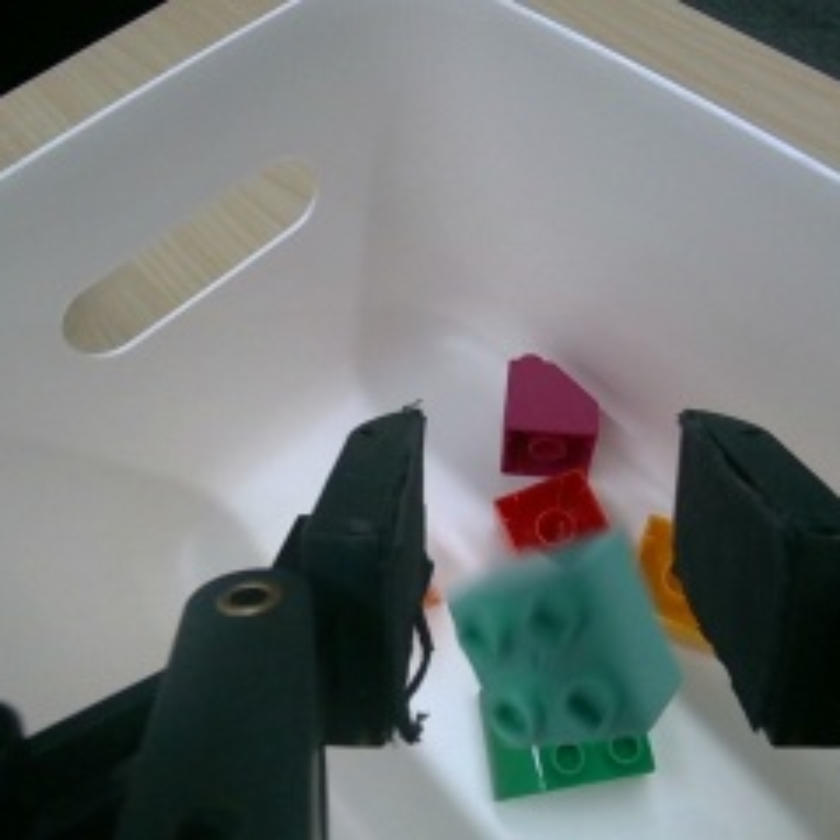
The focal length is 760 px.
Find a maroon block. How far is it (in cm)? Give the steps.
Location: (544, 418)
Endpoints: (504, 414), (598, 420)
Size in pixels = sqrt((598 - 504)^2 + (420 - 414)^2) = 94 px
Actual size ≈ 3.1 cm
Depth = focal length * actual size / size in pixels = 760 * 3.1 / 94 = 25.1 cm
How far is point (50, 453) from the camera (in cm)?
21.5
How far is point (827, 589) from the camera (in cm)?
7.2
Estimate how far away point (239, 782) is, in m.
0.049
